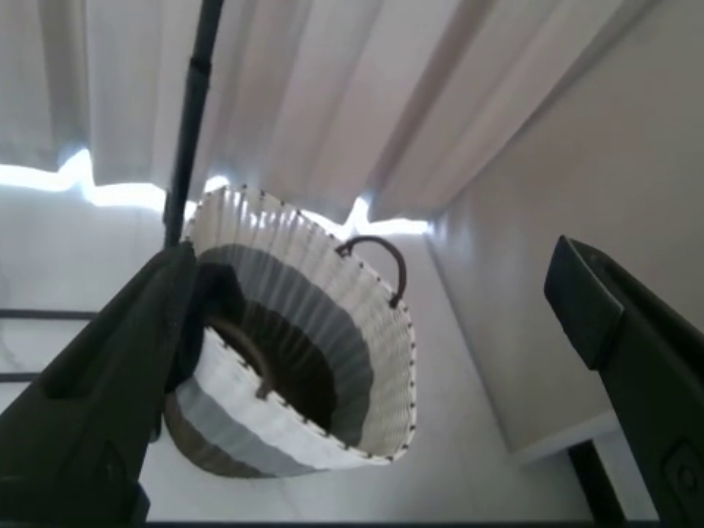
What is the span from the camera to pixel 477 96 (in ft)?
4.017

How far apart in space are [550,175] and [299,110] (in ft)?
2.264

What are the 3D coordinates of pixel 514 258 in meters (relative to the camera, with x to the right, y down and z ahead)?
(0.458, -0.016, 1.363)

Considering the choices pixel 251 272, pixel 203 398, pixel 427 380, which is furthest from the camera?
pixel 427 380

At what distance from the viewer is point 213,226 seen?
0.874m

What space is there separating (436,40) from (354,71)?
192 mm

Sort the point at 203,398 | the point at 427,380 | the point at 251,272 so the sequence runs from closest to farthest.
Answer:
the point at 203,398, the point at 251,272, the point at 427,380

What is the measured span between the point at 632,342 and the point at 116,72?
1059mm

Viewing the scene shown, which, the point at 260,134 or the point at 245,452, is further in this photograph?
the point at 260,134

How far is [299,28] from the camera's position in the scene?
3.141 ft

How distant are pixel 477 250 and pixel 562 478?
26.89 inches

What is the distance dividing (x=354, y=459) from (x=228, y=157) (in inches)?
33.26

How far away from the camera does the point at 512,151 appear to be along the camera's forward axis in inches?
55.11

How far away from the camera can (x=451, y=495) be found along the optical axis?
1.163 metres

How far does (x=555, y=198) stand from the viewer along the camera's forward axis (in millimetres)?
1275

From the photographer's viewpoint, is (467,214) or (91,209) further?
(467,214)

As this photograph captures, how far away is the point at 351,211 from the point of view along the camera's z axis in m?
1.471

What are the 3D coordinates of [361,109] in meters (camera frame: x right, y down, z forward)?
(0.023, -0.382, 1.173)

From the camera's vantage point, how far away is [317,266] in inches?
36.94

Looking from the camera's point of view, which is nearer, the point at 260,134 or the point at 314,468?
the point at 314,468

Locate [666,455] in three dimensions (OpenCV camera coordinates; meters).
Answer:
(0.084, 0.051, 0.128)

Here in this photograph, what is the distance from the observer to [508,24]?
3.480 feet

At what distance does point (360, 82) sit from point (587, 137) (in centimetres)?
59.5
